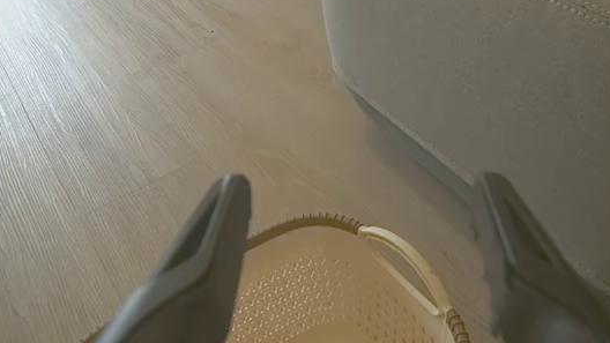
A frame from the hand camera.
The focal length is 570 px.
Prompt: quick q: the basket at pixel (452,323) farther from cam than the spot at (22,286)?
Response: No.

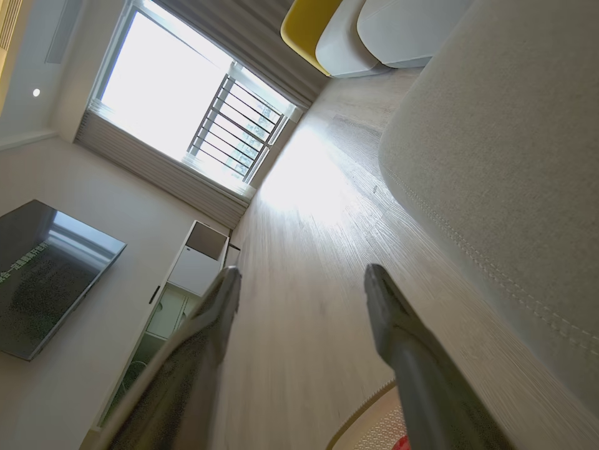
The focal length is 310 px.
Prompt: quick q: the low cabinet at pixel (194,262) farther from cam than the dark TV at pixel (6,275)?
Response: Yes.

